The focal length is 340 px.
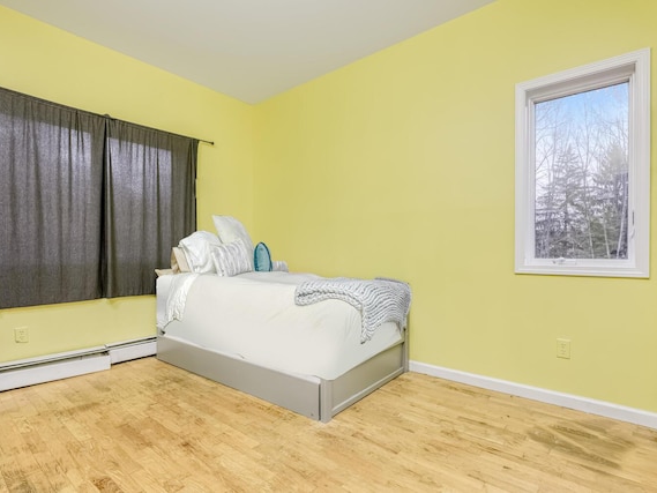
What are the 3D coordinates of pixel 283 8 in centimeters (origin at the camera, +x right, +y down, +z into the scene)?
(-31, -167, 241)

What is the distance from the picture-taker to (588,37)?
1.92m

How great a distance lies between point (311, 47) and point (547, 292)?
2599 mm

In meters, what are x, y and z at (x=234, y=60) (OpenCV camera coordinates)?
(-0.83, -1.68, 3.13)

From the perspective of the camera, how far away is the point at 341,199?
314 cm

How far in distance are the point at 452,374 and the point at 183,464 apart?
1776 millimetres

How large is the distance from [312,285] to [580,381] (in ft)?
5.47

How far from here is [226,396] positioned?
225 cm

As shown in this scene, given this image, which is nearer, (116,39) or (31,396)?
(31,396)

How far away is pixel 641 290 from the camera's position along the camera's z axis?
1.76 m

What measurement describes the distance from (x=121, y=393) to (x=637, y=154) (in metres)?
3.43

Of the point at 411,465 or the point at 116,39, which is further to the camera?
the point at 116,39

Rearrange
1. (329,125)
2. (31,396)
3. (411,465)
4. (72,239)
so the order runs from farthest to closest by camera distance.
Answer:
1. (329,125)
2. (72,239)
3. (31,396)
4. (411,465)

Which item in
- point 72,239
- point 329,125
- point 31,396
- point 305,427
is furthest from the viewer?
point 329,125

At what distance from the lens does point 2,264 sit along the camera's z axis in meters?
2.45

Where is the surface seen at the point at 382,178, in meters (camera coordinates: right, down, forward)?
(0.46, -0.57, 2.84)

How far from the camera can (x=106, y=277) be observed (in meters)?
2.94

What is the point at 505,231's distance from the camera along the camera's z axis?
2204 mm

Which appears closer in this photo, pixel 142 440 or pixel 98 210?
pixel 142 440

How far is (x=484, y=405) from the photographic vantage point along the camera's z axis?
2033 mm

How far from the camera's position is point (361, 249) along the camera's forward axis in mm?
2985

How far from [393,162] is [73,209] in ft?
8.32

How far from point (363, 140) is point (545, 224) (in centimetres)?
158
